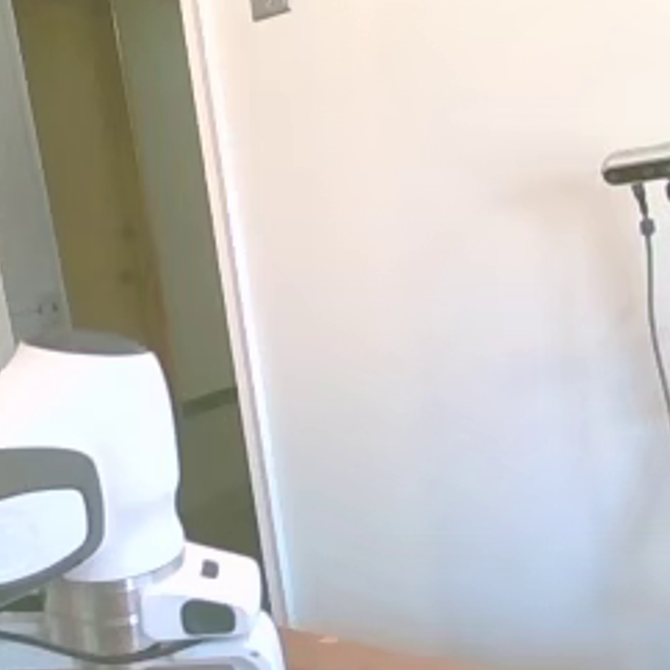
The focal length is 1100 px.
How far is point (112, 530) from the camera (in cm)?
59.8
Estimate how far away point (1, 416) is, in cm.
55.1
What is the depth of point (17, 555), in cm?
54.5
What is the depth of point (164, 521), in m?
0.621
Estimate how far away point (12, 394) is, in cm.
55.9
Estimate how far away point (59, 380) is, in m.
0.564
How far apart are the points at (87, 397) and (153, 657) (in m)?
0.174
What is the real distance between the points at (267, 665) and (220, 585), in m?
0.057
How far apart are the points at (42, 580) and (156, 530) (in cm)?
7.8
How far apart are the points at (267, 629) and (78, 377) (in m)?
0.194
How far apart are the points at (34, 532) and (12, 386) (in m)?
0.078
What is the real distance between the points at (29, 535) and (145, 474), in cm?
7.7
